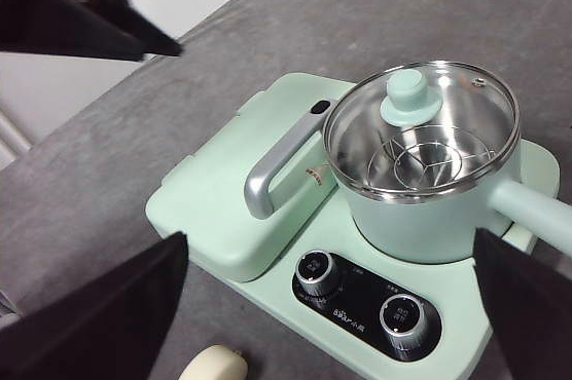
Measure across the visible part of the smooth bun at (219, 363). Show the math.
Actual span ≈ 5.0 cm
Opposite edges: (188, 363), (247, 363)
Span in pixels = 247 − 188 = 59 px
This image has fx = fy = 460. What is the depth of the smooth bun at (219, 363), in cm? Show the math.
Distance = focal length × actual span ÷ span in pixels = 460 × 5.0 ÷ 59 = 39.0 cm
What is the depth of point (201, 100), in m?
0.787
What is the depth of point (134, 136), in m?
0.762
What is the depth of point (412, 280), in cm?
37.3
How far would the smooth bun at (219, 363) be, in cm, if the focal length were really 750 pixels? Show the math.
Distance = focal length × actual span ÷ span in pixels = 750 × 5.0 ÷ 59 = 63.6 cm
